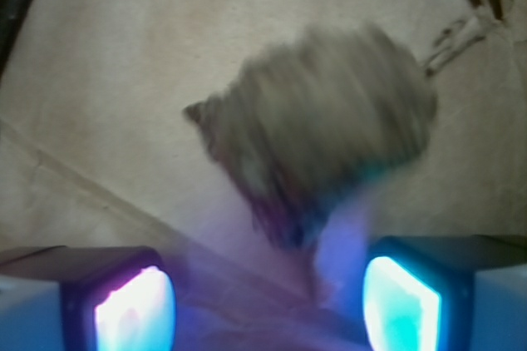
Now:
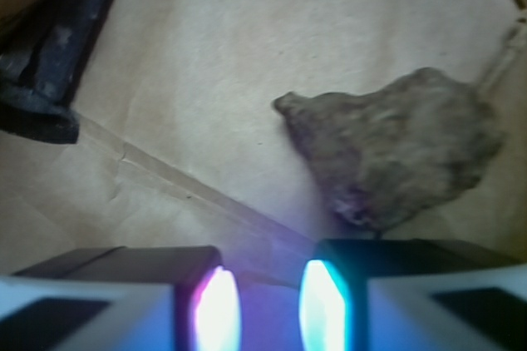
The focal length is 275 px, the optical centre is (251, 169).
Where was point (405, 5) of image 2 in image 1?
[333, 5]
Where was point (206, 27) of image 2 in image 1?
[120, 27]
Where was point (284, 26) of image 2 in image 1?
[201, 27]
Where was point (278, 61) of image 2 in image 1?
[194, 66]
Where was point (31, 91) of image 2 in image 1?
out of view
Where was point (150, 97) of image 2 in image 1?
[62, 102]
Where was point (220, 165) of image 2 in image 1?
[135, 178]
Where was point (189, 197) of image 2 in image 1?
[104, 210]
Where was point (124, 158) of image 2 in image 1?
[40, 165]
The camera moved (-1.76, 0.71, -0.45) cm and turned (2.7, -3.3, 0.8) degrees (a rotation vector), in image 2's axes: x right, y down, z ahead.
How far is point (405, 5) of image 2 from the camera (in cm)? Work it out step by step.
Match in image 1: (333, 5)
Lens distortion: too large to triangulate
Depth by eye ≈ 6.7 cm
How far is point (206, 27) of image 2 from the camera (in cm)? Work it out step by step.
Match in image 1: (120, 27)
Lens distortion: too large to triangulate
Depth by eye ≈ 7.6 cm
